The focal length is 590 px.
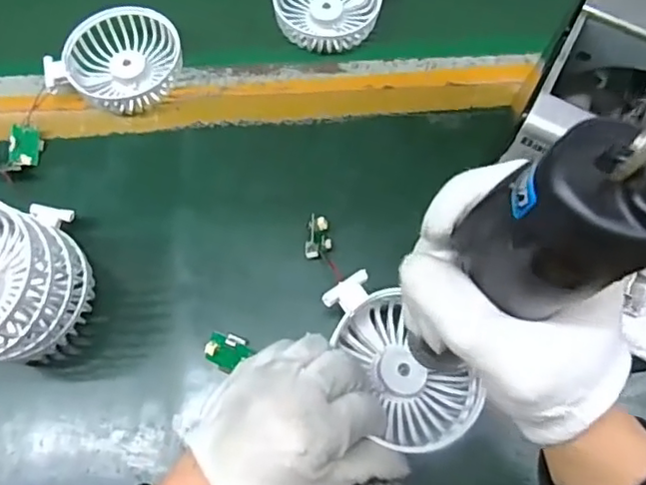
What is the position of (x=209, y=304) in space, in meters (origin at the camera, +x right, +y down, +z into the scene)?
(-0.081, 0.042, 0.416)

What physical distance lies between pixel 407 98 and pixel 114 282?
261mm

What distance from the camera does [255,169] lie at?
443 mm

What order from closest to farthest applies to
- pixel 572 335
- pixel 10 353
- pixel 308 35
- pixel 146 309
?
pixel 572 335
pixel 10 353
pixel 146 309
pixel 308 35

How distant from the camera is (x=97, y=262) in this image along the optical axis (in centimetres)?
41.9

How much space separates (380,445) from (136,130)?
0.956 ft

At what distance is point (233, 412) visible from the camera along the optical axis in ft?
1.020

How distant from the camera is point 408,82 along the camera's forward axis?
467 millimetres

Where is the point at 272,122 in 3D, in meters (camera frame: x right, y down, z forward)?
(-0.042, -0.095, 0.453)

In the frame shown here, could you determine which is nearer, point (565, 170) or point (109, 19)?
point (565, 170)

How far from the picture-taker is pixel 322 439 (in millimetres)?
296

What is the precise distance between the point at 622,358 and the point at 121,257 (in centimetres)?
32.1

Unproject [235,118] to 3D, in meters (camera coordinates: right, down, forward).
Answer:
(-0.070, -0.099, 0.453)

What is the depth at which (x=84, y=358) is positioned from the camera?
403 millimetres

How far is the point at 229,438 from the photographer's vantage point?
0.303 metres

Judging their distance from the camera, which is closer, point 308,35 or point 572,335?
point 572,335

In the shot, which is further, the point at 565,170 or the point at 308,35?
the point at 308,35

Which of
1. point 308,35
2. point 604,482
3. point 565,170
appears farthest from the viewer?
point 308,35

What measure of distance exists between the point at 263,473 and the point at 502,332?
0.144 m

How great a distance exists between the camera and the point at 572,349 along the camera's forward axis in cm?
22.3

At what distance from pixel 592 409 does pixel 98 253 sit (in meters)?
0.326

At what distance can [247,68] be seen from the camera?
0.474 metres

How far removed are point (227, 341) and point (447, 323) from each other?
0.687ft
